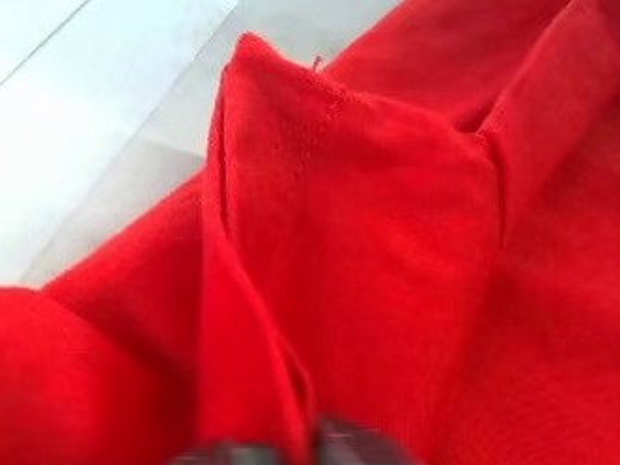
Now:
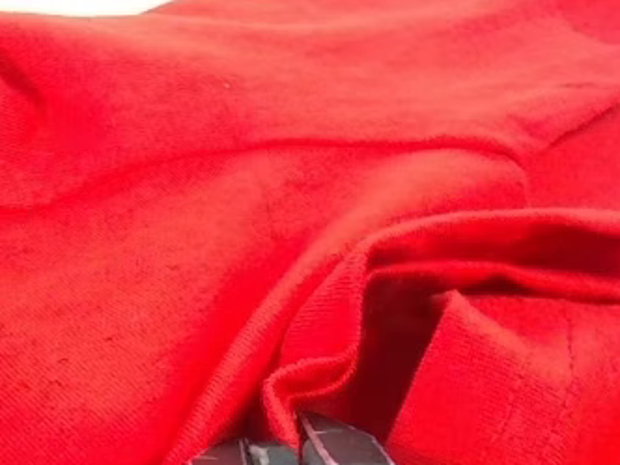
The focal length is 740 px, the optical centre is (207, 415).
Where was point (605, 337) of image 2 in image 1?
out of view
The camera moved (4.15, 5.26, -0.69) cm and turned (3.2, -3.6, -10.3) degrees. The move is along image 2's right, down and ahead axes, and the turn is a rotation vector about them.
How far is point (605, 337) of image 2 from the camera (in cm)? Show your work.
In image 1: out of view, so can't triangulate
Depth ~ 9.7 cm
